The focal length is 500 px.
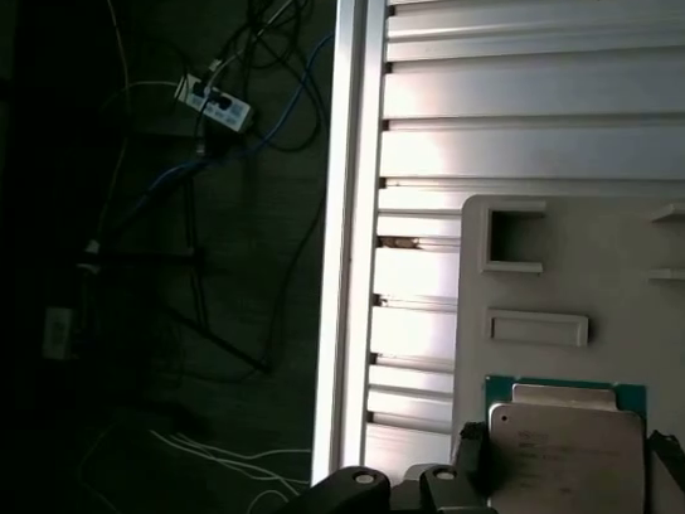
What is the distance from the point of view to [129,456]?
1251mm

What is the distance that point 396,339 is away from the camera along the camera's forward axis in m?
0.32

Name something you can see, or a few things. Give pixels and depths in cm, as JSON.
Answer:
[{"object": "cpu", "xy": [569, 468], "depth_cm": 14.3}]

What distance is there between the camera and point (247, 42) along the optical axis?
1.17 metres

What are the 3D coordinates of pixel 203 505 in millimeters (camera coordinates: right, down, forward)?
(-329, 588, 1180)

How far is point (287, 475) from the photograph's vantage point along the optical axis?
111.3cm

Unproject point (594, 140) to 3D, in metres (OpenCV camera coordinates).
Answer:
(0.150, -0.069, 0.292)

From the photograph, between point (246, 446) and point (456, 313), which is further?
point (246, 446)

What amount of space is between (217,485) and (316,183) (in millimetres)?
742

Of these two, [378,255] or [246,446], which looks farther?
[246,446]

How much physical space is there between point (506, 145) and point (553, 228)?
0.196ft

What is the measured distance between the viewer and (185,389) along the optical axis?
47.52 inches

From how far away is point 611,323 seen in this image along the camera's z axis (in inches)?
10.94

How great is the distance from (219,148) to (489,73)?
982mm

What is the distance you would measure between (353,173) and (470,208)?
81 millimetres

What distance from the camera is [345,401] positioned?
329 mm

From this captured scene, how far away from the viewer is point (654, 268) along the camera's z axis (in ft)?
0.89
